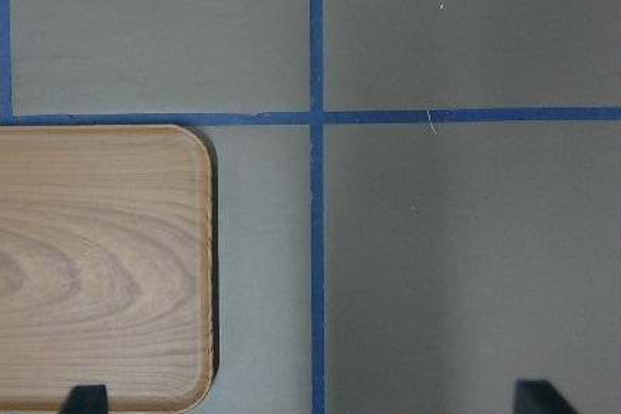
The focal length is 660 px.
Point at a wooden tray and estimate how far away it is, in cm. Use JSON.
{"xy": [7, 267], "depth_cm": 52.3}
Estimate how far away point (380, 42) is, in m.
0.51
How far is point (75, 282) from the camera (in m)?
0.52
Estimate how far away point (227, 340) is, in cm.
52.0
